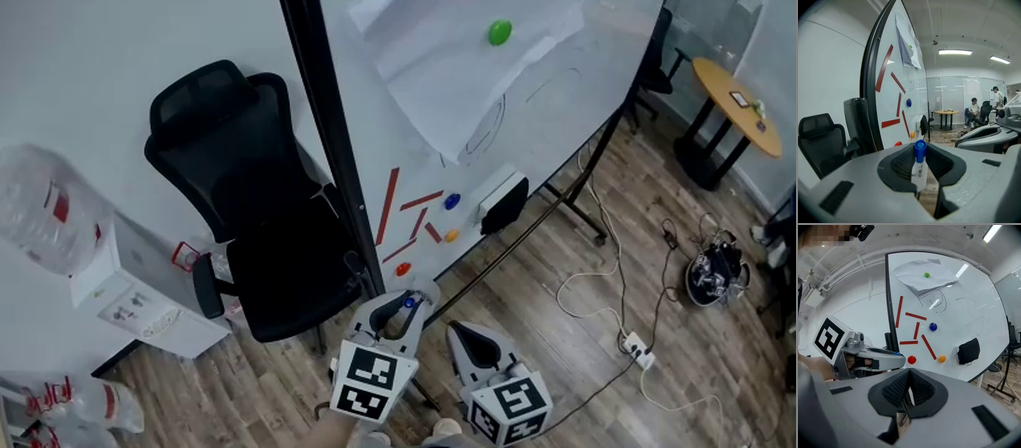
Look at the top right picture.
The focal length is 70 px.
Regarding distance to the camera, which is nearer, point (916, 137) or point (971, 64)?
point (916, 137)

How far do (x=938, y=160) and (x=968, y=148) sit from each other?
0.06m

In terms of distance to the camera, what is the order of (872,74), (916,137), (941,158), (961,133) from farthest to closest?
(961,133), (916,137), (872,74), (941,158)

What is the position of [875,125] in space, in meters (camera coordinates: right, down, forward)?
(-0.051, 0.020, 0.094)

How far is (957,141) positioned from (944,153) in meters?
0.06

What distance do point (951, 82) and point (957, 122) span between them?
1941 millimetres

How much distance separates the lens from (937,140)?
175.1 centimetres

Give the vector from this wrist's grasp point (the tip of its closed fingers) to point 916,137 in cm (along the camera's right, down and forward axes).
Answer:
(1.2, 8.4, 21.5)

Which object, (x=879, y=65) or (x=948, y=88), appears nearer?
(x=879, y=65)

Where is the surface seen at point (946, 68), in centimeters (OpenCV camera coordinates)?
(170.1, -207.6, 250.2)

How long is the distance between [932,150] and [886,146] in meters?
0.08

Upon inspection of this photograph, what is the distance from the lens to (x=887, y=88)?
123mm

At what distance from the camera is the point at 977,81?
6.657ft

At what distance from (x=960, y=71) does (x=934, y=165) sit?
148.52 inches

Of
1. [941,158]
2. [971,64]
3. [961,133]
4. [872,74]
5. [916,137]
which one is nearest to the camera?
[941,158]

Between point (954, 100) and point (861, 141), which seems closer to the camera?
point (861, 141)

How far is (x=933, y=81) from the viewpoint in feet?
9.31

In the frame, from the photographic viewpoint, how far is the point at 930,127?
107.90 inches

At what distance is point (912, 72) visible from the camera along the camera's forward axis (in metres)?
0.28

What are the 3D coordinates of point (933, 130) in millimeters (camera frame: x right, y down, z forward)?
(927, 763, 2389)

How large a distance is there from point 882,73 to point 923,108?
1.706ft

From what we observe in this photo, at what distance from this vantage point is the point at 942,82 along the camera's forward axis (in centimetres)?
268.1

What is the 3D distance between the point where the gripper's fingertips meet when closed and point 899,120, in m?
0.08

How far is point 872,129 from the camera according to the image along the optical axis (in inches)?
3.41

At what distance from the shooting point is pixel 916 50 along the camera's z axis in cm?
35.0

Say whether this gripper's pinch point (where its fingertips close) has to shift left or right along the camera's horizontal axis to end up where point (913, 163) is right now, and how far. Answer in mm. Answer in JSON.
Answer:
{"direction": "left", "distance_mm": 18}

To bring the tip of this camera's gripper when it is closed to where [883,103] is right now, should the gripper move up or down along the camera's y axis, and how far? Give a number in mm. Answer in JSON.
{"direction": "up", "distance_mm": 67}
